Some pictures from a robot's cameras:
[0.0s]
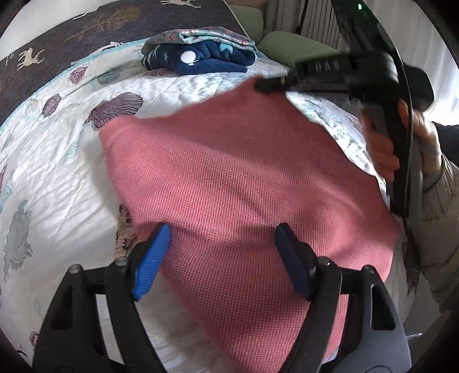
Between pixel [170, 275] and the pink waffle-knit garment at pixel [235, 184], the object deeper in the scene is the pink waffle-knit garment at pixel [235, 184].
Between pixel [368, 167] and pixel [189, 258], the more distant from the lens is pixel [368, 167].
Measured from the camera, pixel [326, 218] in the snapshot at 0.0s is 0.115 m away.
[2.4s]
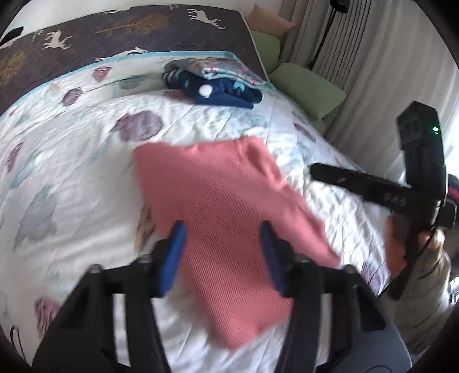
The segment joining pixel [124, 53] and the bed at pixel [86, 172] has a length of 0.745 m.
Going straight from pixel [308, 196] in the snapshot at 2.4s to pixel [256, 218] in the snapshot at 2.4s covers 0.138 m.
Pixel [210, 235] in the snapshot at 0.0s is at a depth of 0.113 m.
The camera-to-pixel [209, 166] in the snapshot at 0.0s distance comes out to 0.138 m.
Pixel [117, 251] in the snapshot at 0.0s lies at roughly 0.116 m from the camera.
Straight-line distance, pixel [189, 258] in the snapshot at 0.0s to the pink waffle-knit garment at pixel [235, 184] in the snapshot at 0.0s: 0.063 m.
